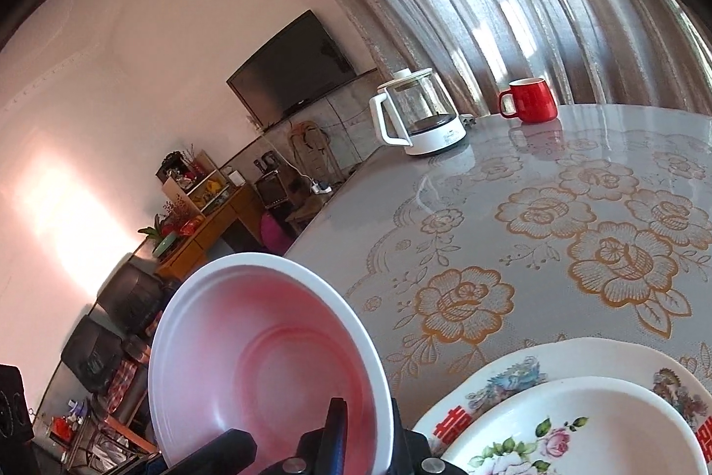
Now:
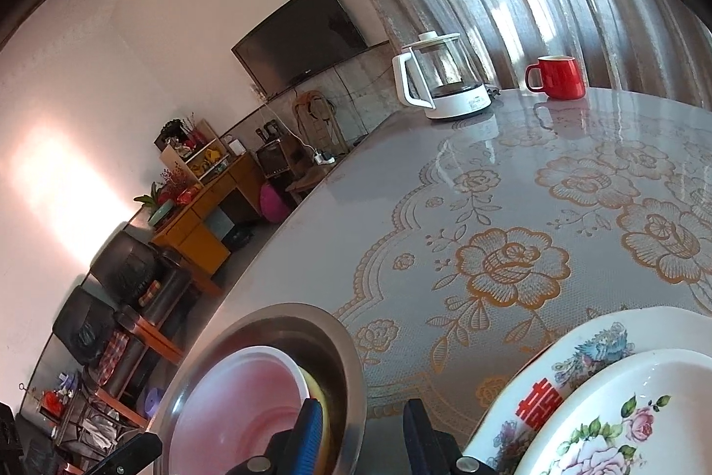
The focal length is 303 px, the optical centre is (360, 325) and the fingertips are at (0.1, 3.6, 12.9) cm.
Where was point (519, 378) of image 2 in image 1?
[437, 406]
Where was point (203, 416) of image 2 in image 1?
[202, 436]
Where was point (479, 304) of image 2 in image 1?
[429, 341]
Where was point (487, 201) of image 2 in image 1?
[448, 241]
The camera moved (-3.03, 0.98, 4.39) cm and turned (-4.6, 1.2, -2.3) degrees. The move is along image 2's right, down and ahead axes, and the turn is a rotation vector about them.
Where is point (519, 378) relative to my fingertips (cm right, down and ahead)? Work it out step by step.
Same point in image 1: (437, 406)
Lens distortion: too large to triangulate
Depth by eye: about 11.1 cm
Right of the camera: about 6.6 cm
Down from the camera: about 2.2 cm
Offset = (right, down, depth) - fingertips = (6.6, 2.2, 11.1) - (0.1, 3.6, 12.9) = (6.5, -1.4, -1.8) cm
Would closing now pinch that exact spot? no
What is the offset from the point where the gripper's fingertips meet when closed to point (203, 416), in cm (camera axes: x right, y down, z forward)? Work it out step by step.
Same point in image 1: (202, 436)
Lens distortion: too large to triangulate
Depth by eye: about 18.6 cm
Right of the camera: about -11.1 cm
Down from the camera: about 6.4 cm
Offset = (right, down, depth) - fingertips = (-11.1, 6.4, 18.6) - (0.1, 3.6, 12.9) = (-11.2, 2.8, 5.7) cm
Would closing now pinch that exact spot? no
